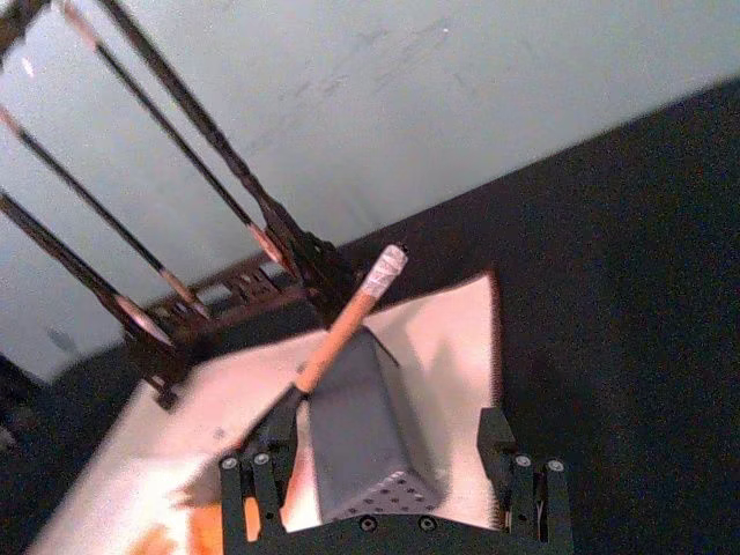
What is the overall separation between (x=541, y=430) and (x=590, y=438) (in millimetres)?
26

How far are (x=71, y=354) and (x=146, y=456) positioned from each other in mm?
570

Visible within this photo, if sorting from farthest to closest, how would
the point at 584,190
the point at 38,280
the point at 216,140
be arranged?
the point at 38,280
the point at 584,190
the point at 216,140

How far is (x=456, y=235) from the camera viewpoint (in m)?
0.445

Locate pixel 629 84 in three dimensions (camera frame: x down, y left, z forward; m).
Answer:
(-0.172, -0.234, 0.402)

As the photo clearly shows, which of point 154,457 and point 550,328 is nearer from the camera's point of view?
point 550,328

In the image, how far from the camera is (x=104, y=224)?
0.648 metres

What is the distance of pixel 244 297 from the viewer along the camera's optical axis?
44.3 centimetres

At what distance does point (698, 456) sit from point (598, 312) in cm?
10.2

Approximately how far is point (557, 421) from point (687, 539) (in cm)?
7.6

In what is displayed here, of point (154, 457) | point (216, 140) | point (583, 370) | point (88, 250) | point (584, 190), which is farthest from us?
point (88, 250)

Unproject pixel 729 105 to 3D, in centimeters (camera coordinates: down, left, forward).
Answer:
(-13.4, -28.2, 35.2)

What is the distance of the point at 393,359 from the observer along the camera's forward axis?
346mm

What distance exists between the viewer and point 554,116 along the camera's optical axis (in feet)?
1.420

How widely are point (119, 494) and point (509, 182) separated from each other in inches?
19.57

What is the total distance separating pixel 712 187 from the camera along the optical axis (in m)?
0.303

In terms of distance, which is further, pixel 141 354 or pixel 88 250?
pixel 88 250

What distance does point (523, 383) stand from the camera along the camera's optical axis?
281mm

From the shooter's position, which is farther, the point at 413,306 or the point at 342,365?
the point at 413,306

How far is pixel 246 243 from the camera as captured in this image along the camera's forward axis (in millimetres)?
619

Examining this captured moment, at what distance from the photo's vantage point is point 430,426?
0.963 ft

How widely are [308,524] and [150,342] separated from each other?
31.2 centimetres

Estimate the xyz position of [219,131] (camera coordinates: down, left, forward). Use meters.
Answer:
(-0.107, 0.108, 0.331)
